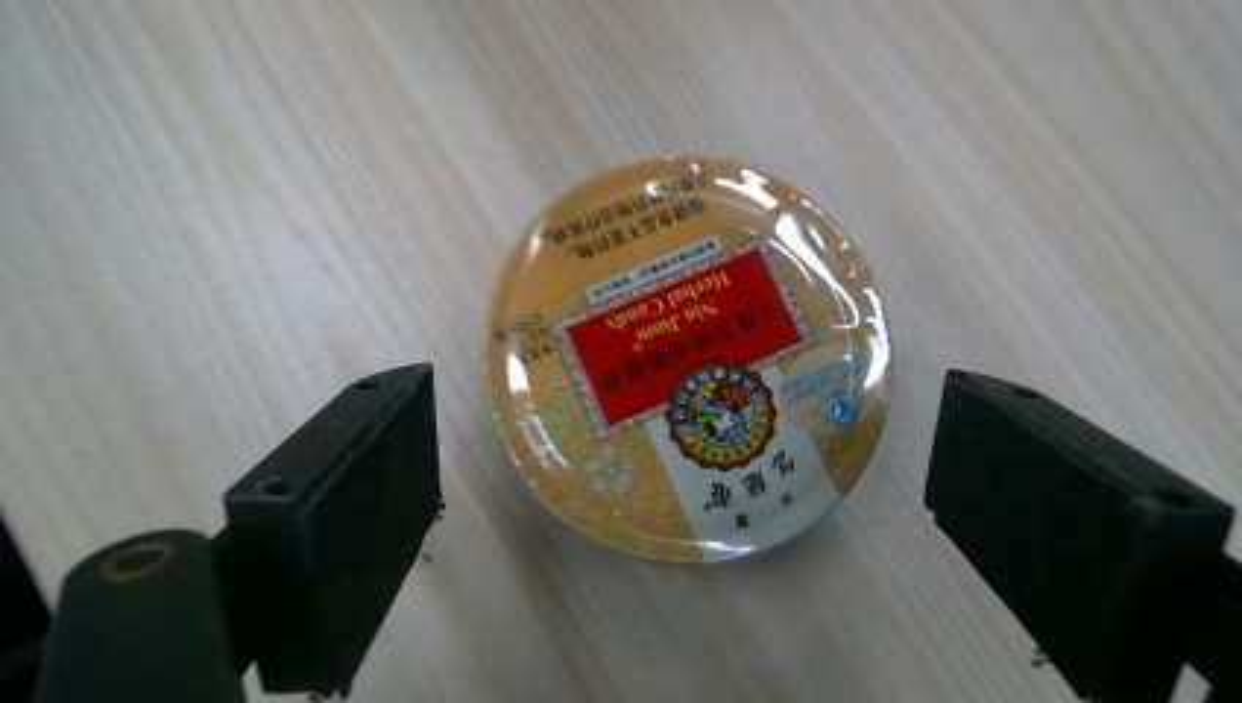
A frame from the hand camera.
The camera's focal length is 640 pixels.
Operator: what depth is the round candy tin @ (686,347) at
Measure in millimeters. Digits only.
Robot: 109
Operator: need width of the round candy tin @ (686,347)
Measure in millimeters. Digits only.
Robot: 69
